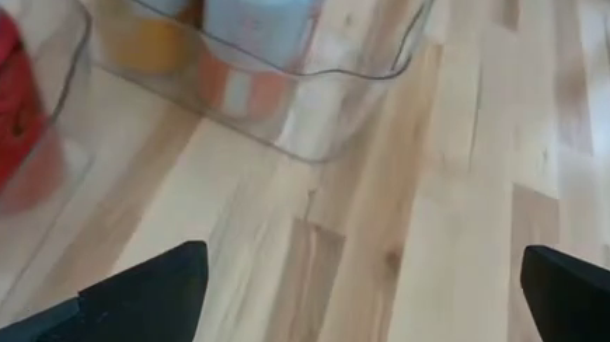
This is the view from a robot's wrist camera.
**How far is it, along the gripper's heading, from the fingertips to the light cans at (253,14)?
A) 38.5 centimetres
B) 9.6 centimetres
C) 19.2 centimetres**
C

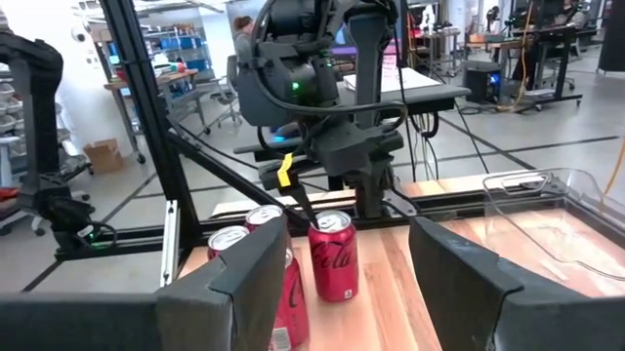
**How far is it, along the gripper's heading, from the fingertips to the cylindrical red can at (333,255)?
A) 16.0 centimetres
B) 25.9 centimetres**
B

